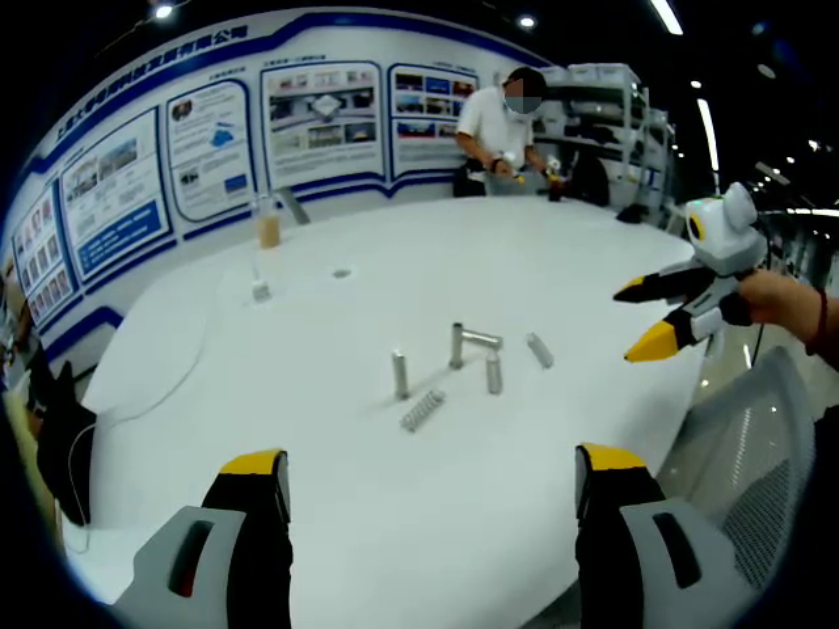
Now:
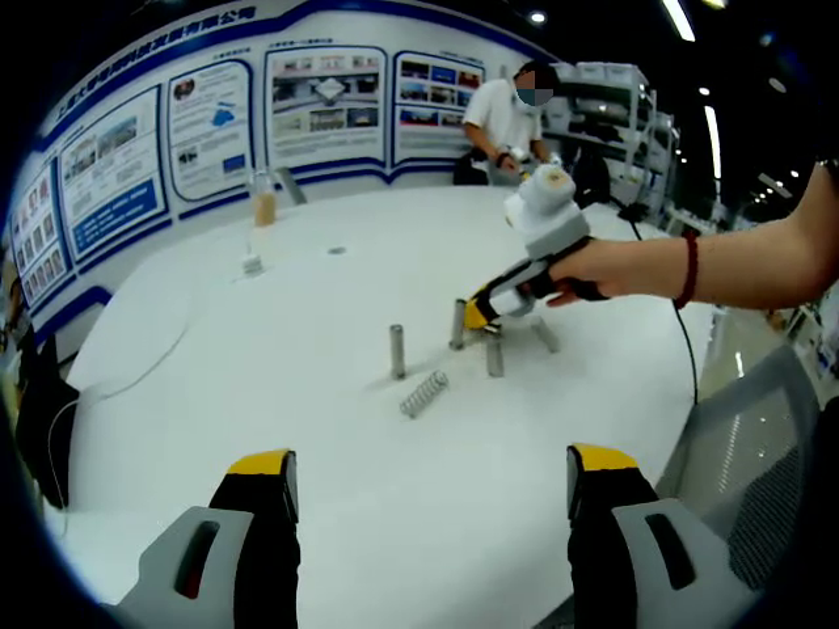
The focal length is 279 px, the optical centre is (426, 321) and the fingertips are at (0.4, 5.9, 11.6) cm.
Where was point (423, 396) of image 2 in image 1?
[422, 412]
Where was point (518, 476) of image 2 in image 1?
[515, 483]
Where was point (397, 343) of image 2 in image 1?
[400, 367]
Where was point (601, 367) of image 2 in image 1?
[594, 378]
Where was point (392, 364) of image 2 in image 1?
[395, 386]
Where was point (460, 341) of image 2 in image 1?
[459, 360]
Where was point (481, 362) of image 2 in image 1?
[480, 379]
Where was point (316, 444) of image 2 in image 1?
[321, 462]
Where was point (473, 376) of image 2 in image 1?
[472, 393]
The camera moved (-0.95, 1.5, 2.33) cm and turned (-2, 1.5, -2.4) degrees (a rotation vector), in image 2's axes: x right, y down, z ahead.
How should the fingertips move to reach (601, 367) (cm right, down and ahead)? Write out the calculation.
Same point in image 1: (594, 378)
Lens distortion: too large to triangulate
Depth by eye ≈ 27.9 cm
Right of the camera ≈ 20.6 cm
Down from the camera ≈ 5.5 cm
Offset = (right, down, depth) - fingertips = (20.6, 5.5, 27.9) - (0.4, 5.9, 11.6) = (20.2, -0.4, 16.3) cm
Would closing now pinch that exact spot? no
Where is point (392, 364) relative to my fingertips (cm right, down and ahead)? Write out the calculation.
Same point in image 1: (395, 386)
Lens distortion: small
With the camera's turn undone = (395, 386) rotated by (2, -1.5, 2.4) degrees = (385, 375)
Shift in y = 375 - 364 = 11 px
Pixels from centre = 375 - 321 = 54 px
Depth = (focal length × move down - pixels from centre × move ahead) / shift = (279 × 1.5 - 54 × 2.33) / 11 = (418.5 - 125.82) / 11 = 292.68 / 11 = 26.6 cm
Right of the camera = (x - centre x) × depth / focal length = (392 - 426) × 26.6 / 279 = -3.2 cm
Down from the camera = (y - centre y) × depth / focal length = (364 - 321) × 26.6 / 279 = 4.1 cm
Offset = (right, down, depth) - fingertips = (-3.2, 4.1, 26.6) - (0.4, 5.9, 11.6) = (-3.6, -1.8, 15.0) cm
Would closing now pinch that exact spot? no
